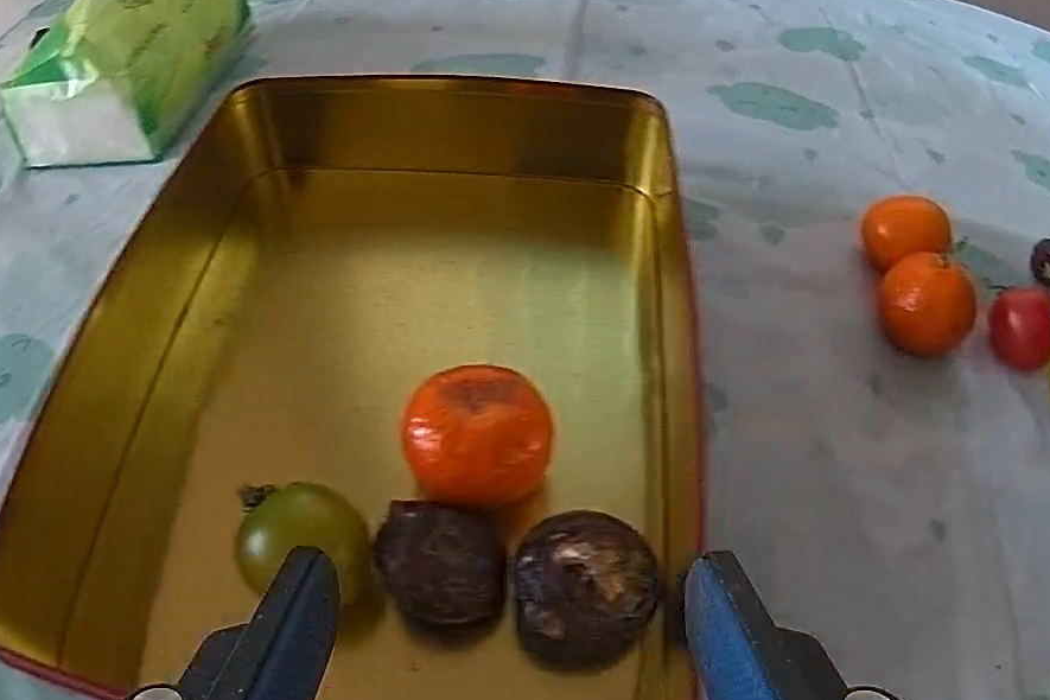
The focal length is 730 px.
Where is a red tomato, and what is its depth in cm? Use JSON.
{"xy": [1023, 325], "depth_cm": 23.4}
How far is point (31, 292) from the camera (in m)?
0.269
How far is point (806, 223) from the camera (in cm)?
29.4
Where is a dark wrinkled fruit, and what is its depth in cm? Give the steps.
Pixel: (587, 587)
Edge pixels: (513, 595), (661, 582)
Apparent span = sqrt((661 - 513)^2 + (595 - 582)^2) = 149 px
True span ≈ 3.8 cm
Distance from the camera = focal length * true span / apparent span = 730 * 3.8 / 149 = 18.6 cm
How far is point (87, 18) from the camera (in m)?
0.295
